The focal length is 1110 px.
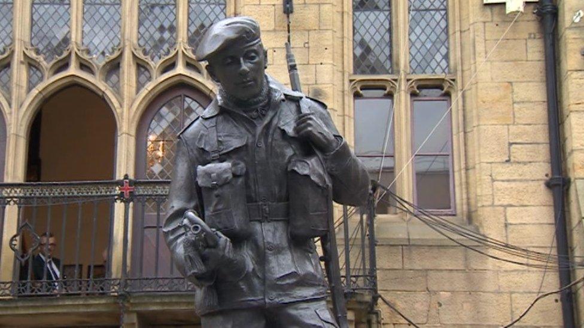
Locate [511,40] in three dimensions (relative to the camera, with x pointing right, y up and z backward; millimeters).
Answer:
(2486, 1400, -12531)

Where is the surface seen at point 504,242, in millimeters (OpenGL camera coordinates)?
(2300, -847, -11984)

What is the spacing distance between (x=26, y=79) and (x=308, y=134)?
8580 millimetres

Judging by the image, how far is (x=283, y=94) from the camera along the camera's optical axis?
16.5 feet

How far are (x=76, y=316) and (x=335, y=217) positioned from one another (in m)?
2.92

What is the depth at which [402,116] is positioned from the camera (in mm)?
12578

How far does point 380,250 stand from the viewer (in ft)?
39.5

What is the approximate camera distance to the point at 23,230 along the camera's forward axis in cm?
1216

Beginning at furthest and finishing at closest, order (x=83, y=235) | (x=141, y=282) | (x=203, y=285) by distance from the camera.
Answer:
(x=83, y=235)
(x=141, y=282)
(x=203, y=285)

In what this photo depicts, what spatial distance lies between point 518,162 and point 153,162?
4.09m

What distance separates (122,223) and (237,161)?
7.61 m

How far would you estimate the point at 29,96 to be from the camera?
12602mm

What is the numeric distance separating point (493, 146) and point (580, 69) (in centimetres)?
125

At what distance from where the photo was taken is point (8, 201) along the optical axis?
38.3ft

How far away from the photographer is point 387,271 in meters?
12.0

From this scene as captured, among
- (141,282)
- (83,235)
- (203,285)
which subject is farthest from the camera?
(83,235)

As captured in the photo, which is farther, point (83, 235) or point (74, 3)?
point (83, 235)

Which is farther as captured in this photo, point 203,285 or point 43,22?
point 43,22

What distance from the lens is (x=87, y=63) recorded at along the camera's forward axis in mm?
12758

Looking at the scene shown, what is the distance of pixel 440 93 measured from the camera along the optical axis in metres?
12.8

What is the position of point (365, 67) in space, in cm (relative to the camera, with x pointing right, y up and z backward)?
(86, 113, -1295)

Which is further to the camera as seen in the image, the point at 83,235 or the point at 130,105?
the point at 83,235

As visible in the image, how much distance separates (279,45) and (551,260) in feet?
12.6
